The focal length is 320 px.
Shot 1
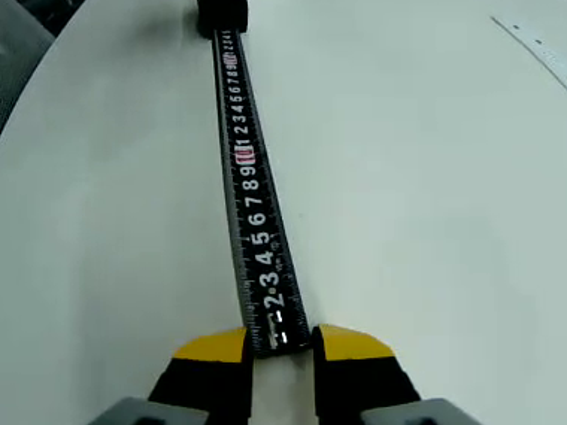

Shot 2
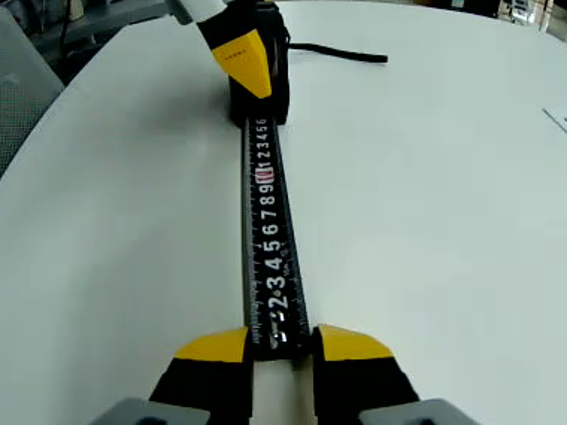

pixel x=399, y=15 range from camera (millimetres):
481
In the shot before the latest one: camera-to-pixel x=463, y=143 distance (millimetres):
180
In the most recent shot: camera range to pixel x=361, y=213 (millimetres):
179
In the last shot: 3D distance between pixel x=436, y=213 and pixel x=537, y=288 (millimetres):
82
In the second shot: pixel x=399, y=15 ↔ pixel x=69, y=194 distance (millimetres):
593
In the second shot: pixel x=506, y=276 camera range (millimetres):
144
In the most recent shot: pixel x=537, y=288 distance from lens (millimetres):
136
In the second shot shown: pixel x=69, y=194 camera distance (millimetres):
193
